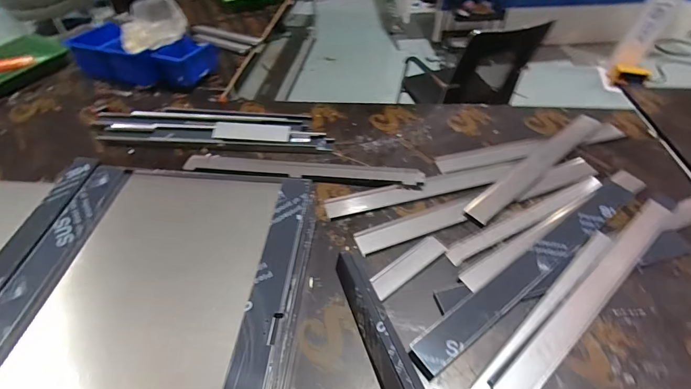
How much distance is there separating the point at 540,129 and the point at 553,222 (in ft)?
1.422

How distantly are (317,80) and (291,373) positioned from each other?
2152mm

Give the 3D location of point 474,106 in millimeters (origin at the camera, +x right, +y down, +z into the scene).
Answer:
(465, -316, 1296)

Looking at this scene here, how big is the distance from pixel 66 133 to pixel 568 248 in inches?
66.20

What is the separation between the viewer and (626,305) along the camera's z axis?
82.3 centimetres

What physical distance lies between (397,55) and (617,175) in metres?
1.849

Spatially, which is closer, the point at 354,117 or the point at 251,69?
the point at 354,117

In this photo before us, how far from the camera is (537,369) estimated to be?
720 millimetres

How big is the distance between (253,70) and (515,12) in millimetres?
1773

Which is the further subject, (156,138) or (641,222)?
(156,138)

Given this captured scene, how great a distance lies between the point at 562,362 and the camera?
2.422 feet

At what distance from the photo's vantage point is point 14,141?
112.1cm

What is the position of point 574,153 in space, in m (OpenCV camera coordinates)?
(0.730, -0.129, 1.146)

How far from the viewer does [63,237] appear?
0.769m

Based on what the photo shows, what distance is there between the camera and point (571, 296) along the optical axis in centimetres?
81.7

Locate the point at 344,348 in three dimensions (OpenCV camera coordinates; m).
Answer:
(-0.003, 0.334, 0.782)

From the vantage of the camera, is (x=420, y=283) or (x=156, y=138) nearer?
(x=420, y=283)

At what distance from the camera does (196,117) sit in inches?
47.70

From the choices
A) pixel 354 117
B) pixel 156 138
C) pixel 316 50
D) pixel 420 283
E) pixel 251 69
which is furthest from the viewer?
pixel 316 50

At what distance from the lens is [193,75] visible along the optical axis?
134.5 centimetres

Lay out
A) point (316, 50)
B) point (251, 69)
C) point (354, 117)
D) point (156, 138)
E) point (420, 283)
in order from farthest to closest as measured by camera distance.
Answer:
point (316, 50), point (251, 69), point (354, 117), point (156, 138), point (420, 283)

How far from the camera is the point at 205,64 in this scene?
1.372 metres

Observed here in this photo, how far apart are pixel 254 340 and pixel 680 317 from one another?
92.0cm
